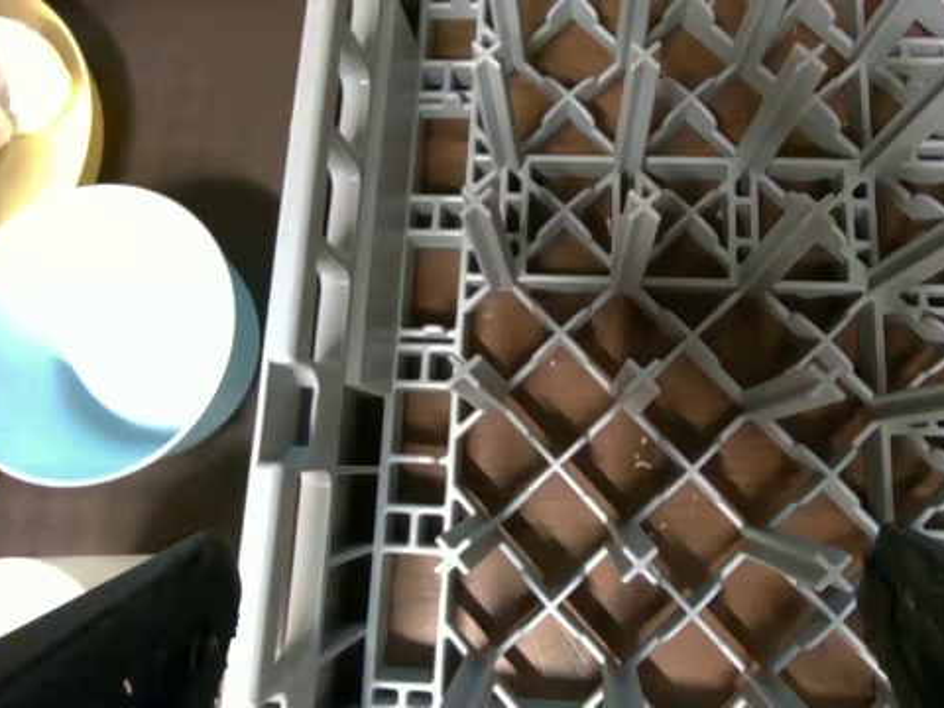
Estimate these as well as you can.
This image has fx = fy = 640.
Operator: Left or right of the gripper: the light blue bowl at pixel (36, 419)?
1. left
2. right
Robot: 1
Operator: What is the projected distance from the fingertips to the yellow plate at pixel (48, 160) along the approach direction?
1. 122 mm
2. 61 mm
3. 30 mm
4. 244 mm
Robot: 4
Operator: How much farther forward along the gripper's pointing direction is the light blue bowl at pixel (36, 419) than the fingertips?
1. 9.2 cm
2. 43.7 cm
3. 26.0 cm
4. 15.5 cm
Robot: 4
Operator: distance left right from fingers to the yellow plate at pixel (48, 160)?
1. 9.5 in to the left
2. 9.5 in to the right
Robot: 1
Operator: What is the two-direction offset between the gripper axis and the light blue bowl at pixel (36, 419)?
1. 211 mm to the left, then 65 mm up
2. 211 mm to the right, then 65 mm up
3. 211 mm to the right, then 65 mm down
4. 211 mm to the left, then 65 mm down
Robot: 4
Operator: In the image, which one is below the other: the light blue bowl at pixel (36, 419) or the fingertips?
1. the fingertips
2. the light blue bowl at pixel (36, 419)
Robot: 1
